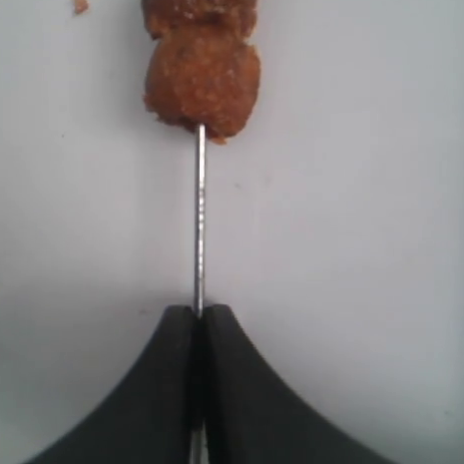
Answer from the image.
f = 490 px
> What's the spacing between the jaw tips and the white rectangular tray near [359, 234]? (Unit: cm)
4.6 cm
